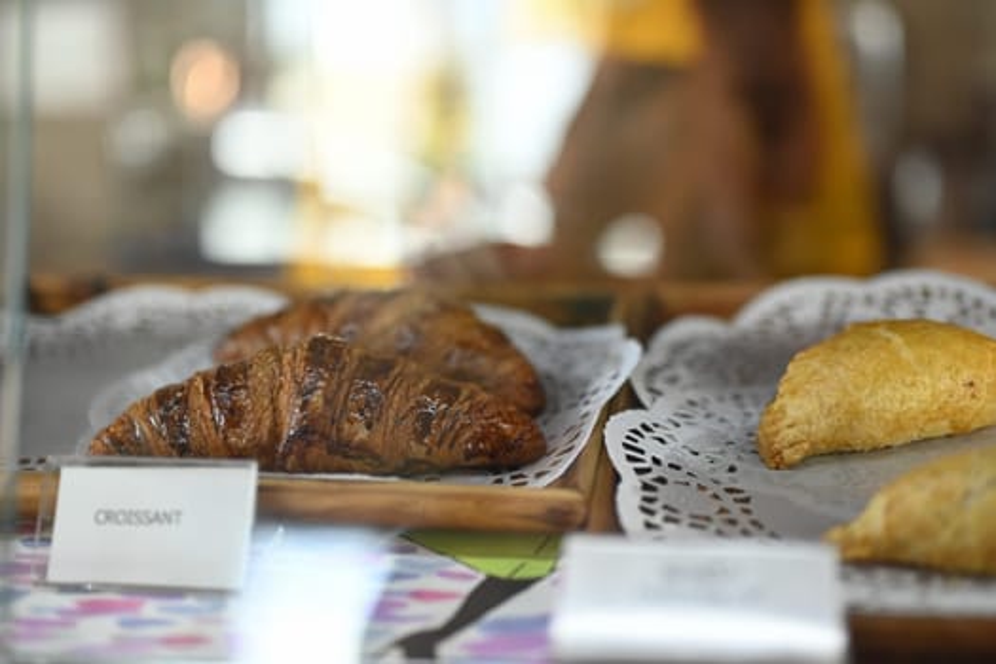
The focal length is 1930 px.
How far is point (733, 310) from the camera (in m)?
0.860
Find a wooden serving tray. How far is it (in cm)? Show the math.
Position in the image: (439, 499)
Endpoints: (18, 494), (598, 442)
Apparent size = √((598 − 18)² + (494 − 442)²) = 582 px
Actual size ≈ 18.8 cm
Distance from the camera = focal length × actual size / apparent size = 1930 × 18.8 / 582 = 62.3 cm
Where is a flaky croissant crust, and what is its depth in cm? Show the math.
Position in the image: (329, 418)
Endpoints: (109, 425), (534, 422)
Apparent size = √((534 − 109)² + (425 − 422)²) = 425 px
Actual size ≈ 14.6 cm
Distance from the camera = focal length × actual size / apparent size = 1930 × 14.6 / 425 = 66.3 cm
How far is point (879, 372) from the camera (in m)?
0.695
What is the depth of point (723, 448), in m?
0.668
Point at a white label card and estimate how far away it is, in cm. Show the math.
Position in the image: (154, 526)
Endpoints: (54, 530), (253, 518)
Apparent size = √((253 − 54)² + (530 − 518)²) = 199 px
Actual size ≈ 6.1 cm
Distance from the camera = focal length × actual size / apparent size = 1930 × 6.1 / 199 = 59.2 cm
